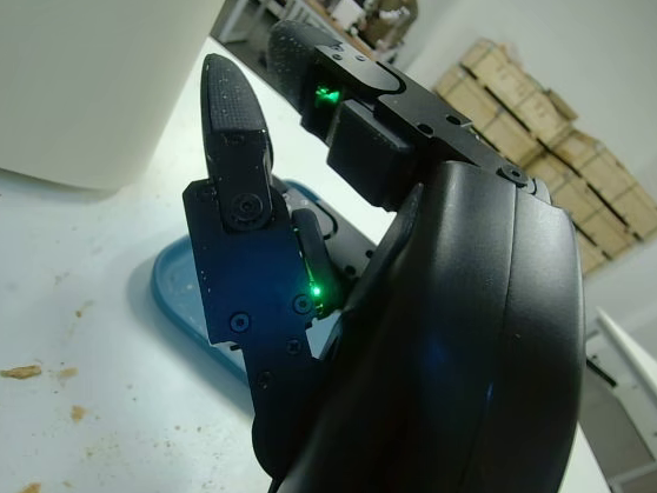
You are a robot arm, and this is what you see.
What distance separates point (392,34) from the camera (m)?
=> About 2.41 meters
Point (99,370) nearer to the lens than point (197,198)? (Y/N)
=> N
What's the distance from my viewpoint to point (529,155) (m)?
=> About 2.62 meters
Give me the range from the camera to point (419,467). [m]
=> About 0.05 meters
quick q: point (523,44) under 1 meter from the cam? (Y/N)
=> N
